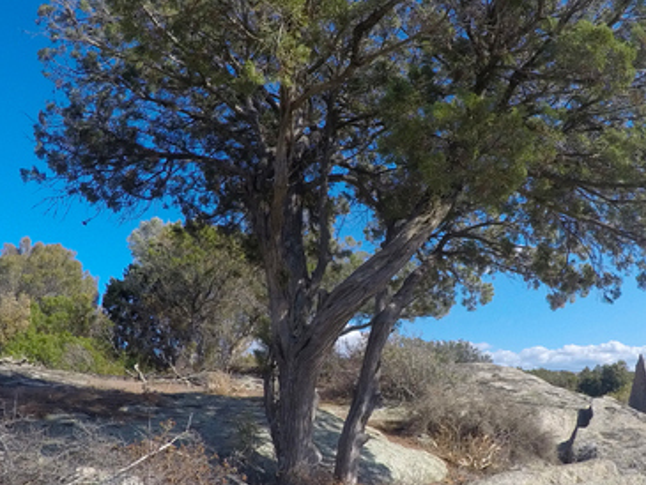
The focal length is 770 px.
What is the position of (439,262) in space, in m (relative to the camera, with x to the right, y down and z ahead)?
(1.77, 0.31, 11.48)

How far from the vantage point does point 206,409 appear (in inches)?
496

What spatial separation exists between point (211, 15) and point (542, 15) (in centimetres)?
369

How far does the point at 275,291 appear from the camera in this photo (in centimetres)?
967

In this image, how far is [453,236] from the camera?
34.8ft

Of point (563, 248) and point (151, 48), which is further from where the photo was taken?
point (563, 248)

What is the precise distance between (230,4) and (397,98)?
83.4 inches

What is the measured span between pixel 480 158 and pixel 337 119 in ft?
9.04

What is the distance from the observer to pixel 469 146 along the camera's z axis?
7803 millimetres

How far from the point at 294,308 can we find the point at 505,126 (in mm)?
3478

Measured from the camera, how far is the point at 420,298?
42.2ft

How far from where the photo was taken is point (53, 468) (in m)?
4.13

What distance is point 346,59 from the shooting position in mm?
9568

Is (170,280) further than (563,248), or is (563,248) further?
(170,280)

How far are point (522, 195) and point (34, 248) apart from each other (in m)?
40.4

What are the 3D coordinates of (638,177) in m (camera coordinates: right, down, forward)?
(3.68, -0.76, 8.70)

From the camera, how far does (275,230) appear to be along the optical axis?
9.68m

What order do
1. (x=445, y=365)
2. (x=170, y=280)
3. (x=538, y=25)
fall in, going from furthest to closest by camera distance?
1. (x=170, y=280)
2. (x=445, y=365)
3. (x=538, y=25)

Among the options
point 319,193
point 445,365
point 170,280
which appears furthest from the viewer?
point 170,280

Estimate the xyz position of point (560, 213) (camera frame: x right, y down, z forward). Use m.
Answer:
(3.11, -0.39, 9.84)

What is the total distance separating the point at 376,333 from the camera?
1035cm

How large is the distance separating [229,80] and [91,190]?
3.28m
